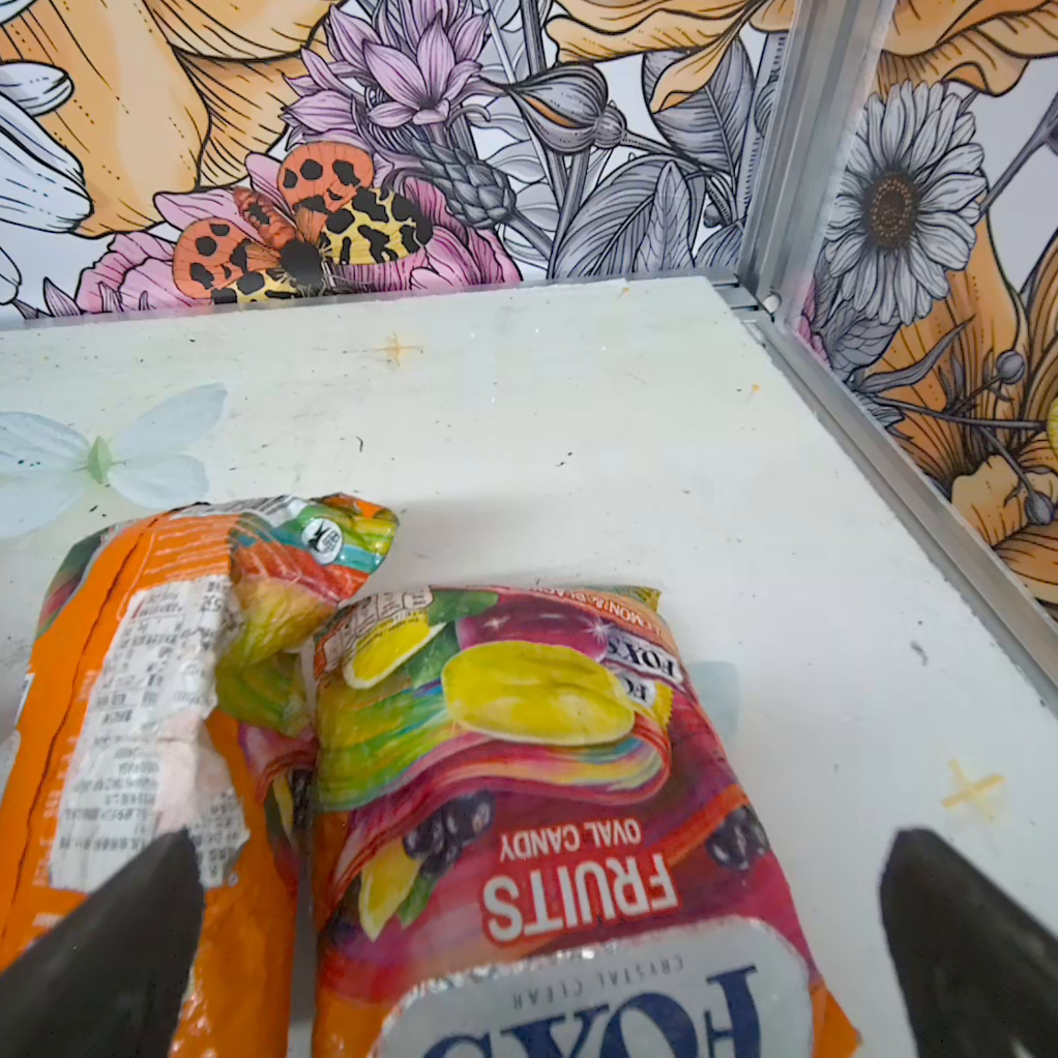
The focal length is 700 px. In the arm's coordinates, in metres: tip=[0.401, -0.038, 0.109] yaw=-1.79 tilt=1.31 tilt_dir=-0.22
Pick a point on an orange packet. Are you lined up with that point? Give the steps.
Orange packet: at (149, 697)
Going straight down, the gripper lands at: (525, 1003)
Gap right in the picture ≈ -0.080 m
Gap up in the picture ≈ 0.043 m
Picture right, in the arm's axes = (cos(yaw), sin(yaw)) = (cos(-1.79), sin(-1.79)) = (-0.217, -0.976)
Picture up, in the arm's axes = (-sin(yaw), cos(yaw)) = (0.976, -0.217)
Move = gap right * picture right + gap up * picture up = -0.080 * (-0.217, -0.976) + 0.043 * (0.976, -0.217) = (0.059, 0.069) m
Target = tip + move = (0.401, -0.038) + (0.059, 0.069) = (0.460, 0.031) m
Length of the move = sqrt(0.059^2 + 0.069^2) = 0.091 m
Lined up (within 0.02 m)? 0.091 >= 0.02, so no
